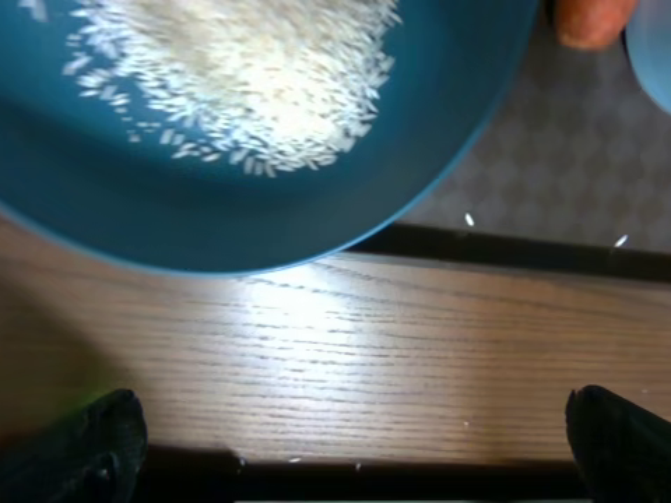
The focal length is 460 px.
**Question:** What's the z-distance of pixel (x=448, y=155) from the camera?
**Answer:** That's 15 cm.

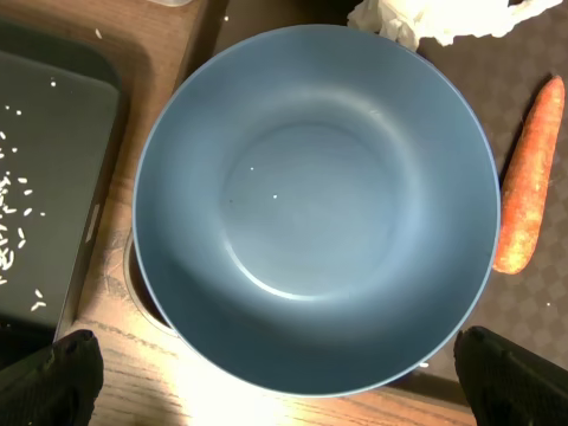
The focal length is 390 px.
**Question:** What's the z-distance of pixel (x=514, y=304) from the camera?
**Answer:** That's 28 cm.

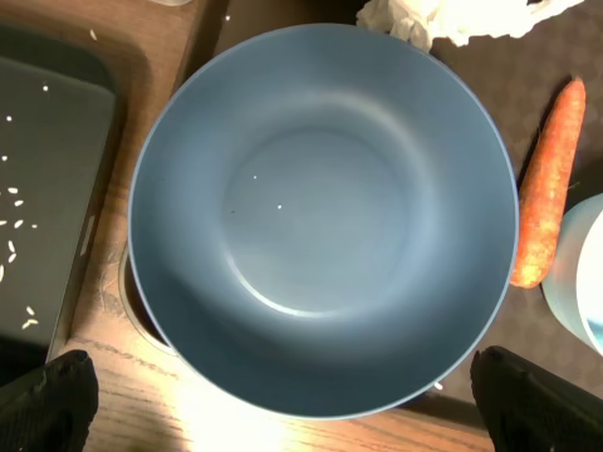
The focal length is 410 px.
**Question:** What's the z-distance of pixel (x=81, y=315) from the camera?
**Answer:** That's 24 cm.

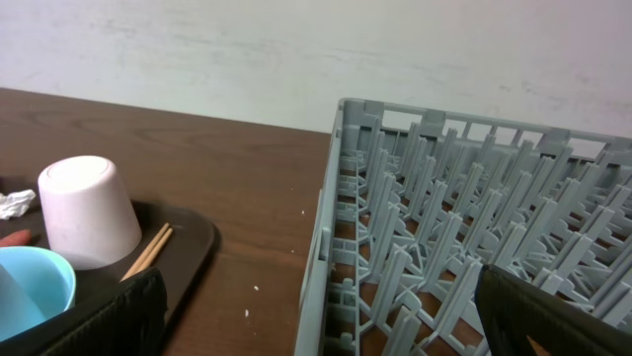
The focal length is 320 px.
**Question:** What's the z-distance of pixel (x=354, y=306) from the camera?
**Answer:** That's 27 cm.

